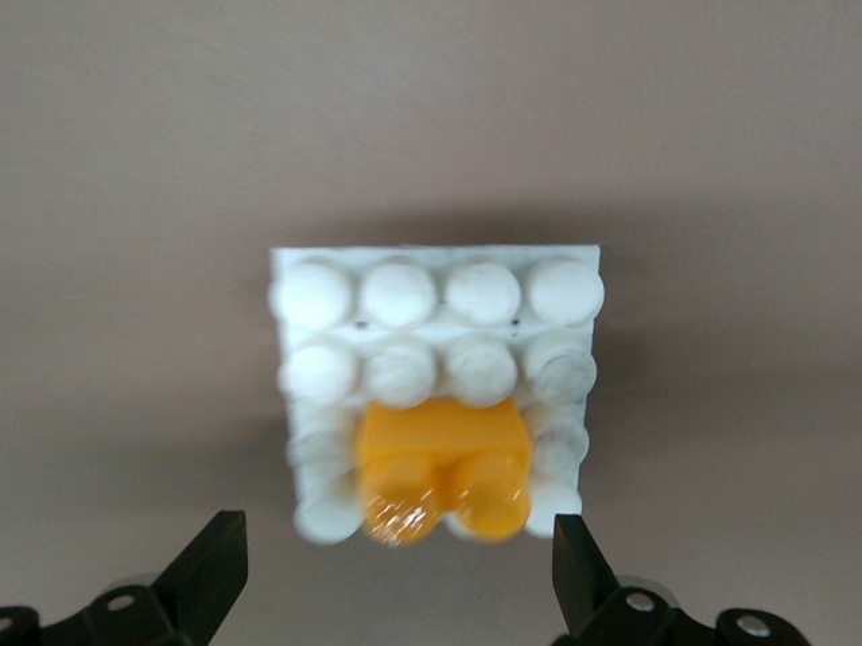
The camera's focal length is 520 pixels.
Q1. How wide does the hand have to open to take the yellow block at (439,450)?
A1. Around 6.2 cm, I'd say.

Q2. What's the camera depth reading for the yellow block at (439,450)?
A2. The yellow block at (439,450) sits about 18.9 cm away.

